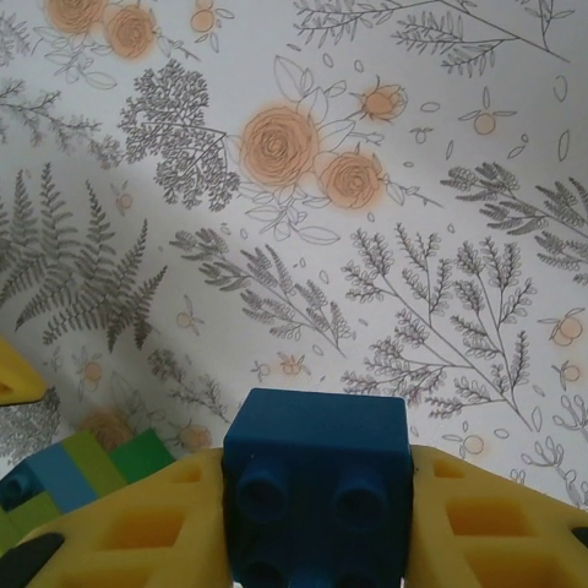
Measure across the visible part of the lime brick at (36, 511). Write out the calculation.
Actual size ≈ 1.7 cm
Edges: (14, 525), (53, 502)
Size in the image = √((53 − 14)² + (525 − 502)²) = 45 px
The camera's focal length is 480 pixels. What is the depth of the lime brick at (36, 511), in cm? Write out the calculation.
Depth = focal length × actual size ÷ size in the image = 480 × 1.7 ÷ 45 = 18.1 cm
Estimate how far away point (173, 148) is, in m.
0.25
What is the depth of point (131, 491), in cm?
7.5
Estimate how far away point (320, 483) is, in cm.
7.9
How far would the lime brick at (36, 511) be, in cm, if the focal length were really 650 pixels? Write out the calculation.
Depth = focal length × actual size ÷ size in the image = 650 × 1.7 ÷ 45 = 24.6 cm
